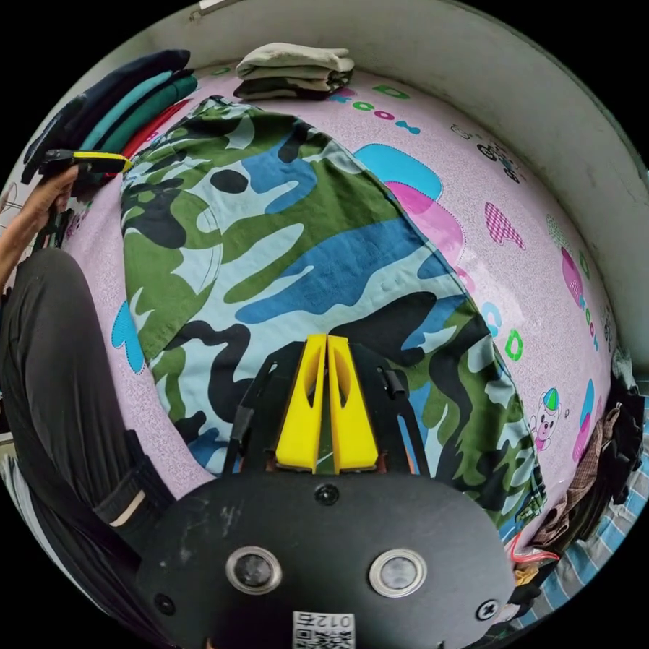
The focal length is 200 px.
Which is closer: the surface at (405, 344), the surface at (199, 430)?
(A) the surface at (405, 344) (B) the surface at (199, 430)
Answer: (B) the surface at (199, 430)
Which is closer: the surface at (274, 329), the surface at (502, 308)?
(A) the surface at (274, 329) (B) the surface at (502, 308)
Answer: (A) the surface at (274, 329)
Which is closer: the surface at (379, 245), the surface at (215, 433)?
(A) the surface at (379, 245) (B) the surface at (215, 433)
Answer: (B) the surface at (215, 433)
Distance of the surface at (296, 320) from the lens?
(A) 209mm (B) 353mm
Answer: (A) 209mm
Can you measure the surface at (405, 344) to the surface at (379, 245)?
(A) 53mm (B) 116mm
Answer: (B) 116mm
